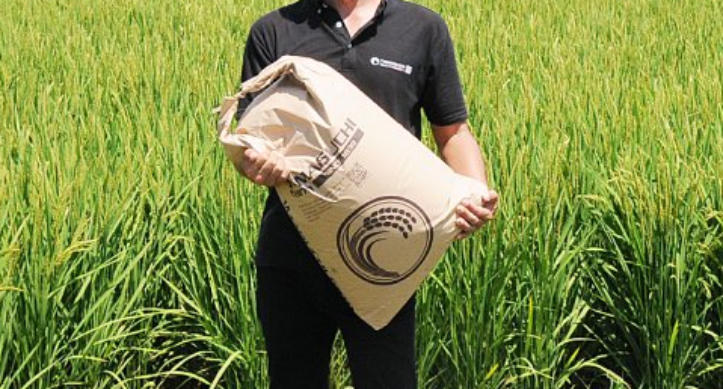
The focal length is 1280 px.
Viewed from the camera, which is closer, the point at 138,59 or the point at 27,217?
the point at 27,217

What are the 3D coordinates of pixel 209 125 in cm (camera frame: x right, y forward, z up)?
(-48, 402, 22)

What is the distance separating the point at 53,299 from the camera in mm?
2760

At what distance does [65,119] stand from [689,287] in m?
2.11

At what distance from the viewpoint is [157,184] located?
3258 millimetres

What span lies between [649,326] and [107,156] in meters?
1.57

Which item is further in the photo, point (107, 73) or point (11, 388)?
point (107, 73)

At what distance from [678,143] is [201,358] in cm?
147

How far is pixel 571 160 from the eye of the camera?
344cm

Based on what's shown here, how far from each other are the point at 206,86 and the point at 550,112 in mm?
1385

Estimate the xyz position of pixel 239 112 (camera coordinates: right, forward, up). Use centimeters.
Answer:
(-20, 208, 13)

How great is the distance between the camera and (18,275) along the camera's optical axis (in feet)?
9.01

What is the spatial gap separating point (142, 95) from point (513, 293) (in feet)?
7.29

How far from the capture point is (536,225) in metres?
3.05

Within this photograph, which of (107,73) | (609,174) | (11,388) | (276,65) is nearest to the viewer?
(276,65)

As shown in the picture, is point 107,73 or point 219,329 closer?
point 219,329

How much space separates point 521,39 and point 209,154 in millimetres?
2846

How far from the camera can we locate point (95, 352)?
9.33 feet

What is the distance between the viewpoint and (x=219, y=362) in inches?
118

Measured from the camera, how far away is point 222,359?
9.58 feet

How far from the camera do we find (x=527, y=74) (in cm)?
470

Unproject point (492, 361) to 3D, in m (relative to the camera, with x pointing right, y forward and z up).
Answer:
(0.29, 2.89, -0.37)

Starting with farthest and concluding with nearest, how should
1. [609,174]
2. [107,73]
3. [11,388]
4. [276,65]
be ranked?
1. [107,73]
2. [609,174]
3. [11,388]
4. [276,65]
